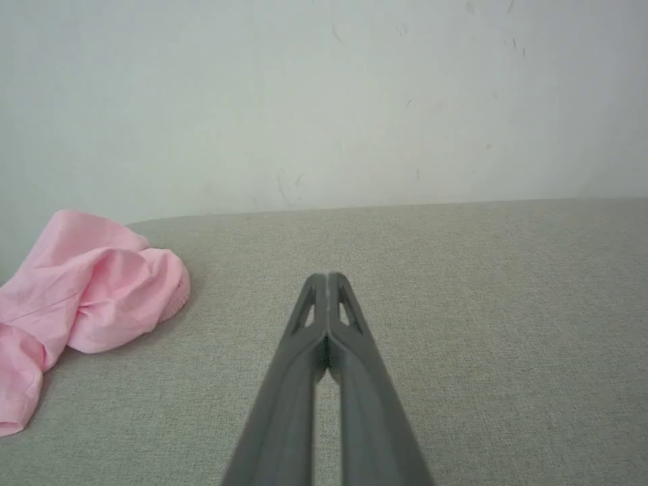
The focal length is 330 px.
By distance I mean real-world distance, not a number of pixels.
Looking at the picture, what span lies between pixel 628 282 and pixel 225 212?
2.071ft

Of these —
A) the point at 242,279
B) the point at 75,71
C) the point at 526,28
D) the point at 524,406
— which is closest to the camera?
the point at 524,406

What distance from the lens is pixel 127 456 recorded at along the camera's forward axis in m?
0.228

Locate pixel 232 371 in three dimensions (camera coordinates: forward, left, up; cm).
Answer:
(26.8, 7.2, -10.1)

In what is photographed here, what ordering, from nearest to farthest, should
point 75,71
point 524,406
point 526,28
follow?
1. point 524,406
2. point 526,28
3. point 75,71

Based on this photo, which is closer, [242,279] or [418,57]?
[242,279]

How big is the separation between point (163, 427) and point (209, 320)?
0.309 feet

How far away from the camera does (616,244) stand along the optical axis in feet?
1.200

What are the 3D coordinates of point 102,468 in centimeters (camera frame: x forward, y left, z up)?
(22.4, 14.7, -14.9)

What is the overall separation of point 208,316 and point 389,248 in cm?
20.4

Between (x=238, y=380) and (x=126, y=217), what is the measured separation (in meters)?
0.574

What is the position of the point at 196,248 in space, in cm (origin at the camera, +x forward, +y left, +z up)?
(43.2, 16.2, -0.7)

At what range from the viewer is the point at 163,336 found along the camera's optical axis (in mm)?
305

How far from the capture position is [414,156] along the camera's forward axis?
0.611m

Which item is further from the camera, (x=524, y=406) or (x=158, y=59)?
(x=158, y=59)

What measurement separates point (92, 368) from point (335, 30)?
52.6cm

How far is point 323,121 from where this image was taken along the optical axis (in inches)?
22.84

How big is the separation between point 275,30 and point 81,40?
1.002ft

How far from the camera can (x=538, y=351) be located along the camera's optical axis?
255mm

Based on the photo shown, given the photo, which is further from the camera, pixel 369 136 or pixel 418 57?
pixel 369 136

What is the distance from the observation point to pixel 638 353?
246 mm

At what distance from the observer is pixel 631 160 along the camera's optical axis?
23.74 inches

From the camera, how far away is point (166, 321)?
12.61 inches
